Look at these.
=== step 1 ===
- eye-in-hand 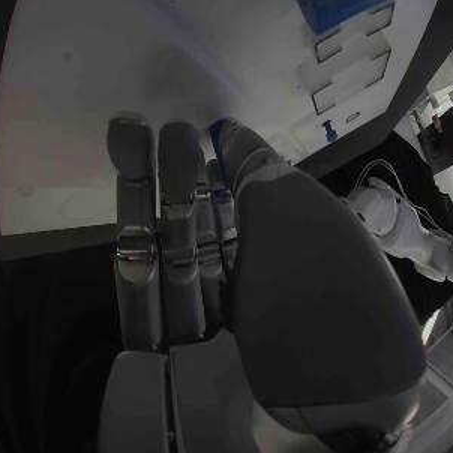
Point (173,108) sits 10.5cm from the camera.
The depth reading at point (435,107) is 87.2cm.
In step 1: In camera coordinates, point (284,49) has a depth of 9.8cm.
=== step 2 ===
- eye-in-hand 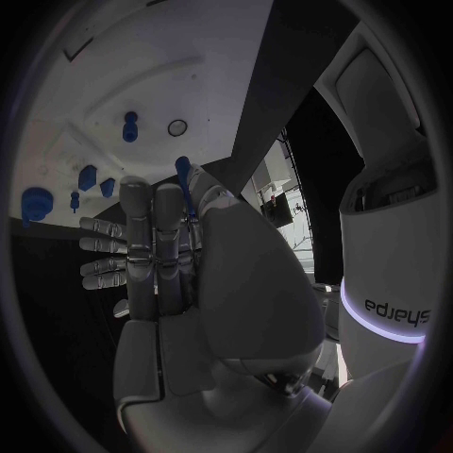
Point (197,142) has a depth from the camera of 16.3cm.
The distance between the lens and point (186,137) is 14.2cm.
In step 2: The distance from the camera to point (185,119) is 11.7cm.
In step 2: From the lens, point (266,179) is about 151.1cm away.
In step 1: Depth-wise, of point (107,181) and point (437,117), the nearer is point (107,181).
